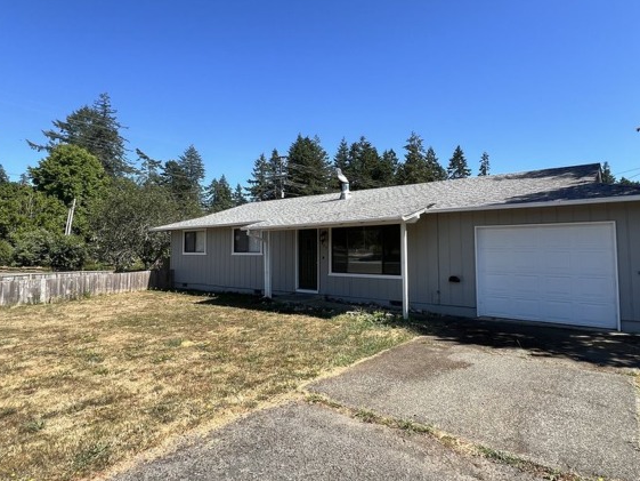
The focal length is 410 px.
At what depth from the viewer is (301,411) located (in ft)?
13.3

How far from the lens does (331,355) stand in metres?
5.99

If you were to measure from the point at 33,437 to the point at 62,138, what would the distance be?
53.6 meters

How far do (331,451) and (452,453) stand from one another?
0.93 metres

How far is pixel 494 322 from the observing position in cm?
800

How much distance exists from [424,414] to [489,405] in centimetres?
73

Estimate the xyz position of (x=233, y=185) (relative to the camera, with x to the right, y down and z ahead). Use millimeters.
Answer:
(-13561, -8971, 66982)

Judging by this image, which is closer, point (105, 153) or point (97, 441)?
point (97, 441)

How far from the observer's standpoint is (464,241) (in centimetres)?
873

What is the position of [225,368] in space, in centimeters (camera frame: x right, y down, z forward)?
(-120, 166, 556)

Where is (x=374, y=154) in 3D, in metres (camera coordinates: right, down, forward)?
(6.45, -9.84, 45.92)

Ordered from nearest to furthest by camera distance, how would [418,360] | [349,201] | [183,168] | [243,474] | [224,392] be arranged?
1. [243,474]
2. [224,392]
3. [418,360]
4. [349,201]
5. [183,168]

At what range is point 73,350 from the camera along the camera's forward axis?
271 inches

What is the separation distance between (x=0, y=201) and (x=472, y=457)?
4031 centimetres

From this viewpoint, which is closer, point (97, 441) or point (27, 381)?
point (97, 441)

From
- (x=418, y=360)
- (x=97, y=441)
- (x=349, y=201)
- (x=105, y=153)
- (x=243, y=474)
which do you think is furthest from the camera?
(x=105, y=153)

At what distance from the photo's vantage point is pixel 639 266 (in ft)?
22.2

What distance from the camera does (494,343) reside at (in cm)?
647

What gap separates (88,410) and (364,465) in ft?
9.42

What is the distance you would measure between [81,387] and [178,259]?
454 inches

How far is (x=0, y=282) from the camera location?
1189cm

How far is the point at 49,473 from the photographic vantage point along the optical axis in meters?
3.11
